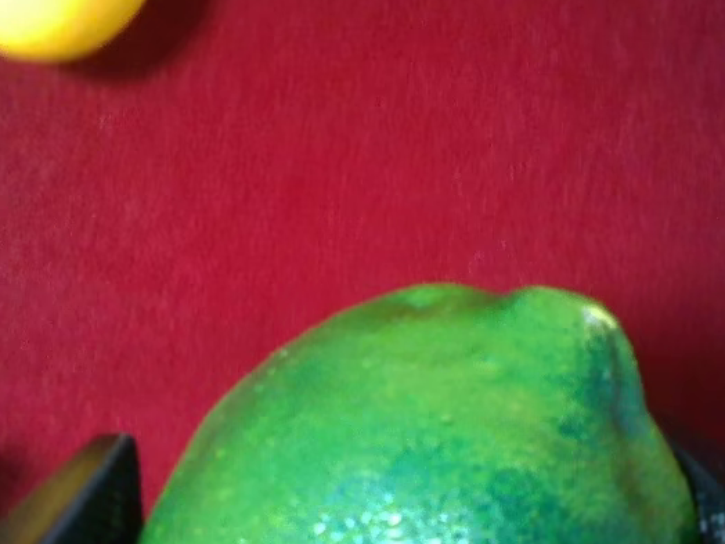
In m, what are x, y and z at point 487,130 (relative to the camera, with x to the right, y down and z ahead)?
(0.042, -0.048, 0.282)

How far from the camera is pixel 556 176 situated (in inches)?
11.25

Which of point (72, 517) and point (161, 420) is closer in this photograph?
point (72, 517)

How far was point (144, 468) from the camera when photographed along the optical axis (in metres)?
0.30

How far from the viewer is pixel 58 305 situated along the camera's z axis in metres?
0.28

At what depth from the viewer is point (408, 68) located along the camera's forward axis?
276 millimetres

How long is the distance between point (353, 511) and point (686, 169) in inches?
9.49

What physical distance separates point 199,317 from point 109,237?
0.04 meters

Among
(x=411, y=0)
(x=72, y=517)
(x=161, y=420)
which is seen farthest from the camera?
(x=161, y=420)

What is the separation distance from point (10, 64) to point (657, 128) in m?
0.21

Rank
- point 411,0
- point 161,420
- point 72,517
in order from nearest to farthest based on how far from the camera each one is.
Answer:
point 72,517 → point 411,0 → point 161,420

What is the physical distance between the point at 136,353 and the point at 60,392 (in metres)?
0.03

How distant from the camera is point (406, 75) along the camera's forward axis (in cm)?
27.7

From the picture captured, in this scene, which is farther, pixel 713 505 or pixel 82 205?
pixel 82 205

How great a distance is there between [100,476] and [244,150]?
18.1 cm

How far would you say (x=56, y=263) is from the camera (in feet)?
0.93

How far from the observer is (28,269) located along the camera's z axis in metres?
0.28

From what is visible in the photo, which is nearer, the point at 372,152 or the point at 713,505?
the point at 713,505

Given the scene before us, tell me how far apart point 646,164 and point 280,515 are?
236mm

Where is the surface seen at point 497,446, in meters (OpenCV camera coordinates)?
(0.014, 0.018, 0.084)

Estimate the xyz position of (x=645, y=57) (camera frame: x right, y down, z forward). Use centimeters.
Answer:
(9.4, -7.1, 28.0)

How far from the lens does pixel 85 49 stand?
23.3 cm

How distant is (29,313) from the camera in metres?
0.28
